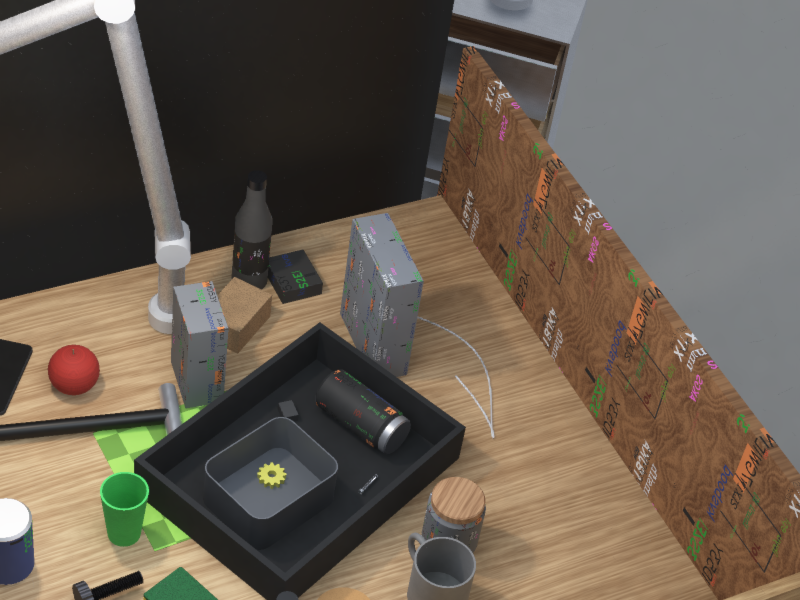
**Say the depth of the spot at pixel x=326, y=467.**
~2.62 meters

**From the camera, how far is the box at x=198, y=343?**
~2.63 meters

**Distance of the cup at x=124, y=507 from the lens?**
~2.55 meters

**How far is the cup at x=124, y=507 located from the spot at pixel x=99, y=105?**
~0.65 meters

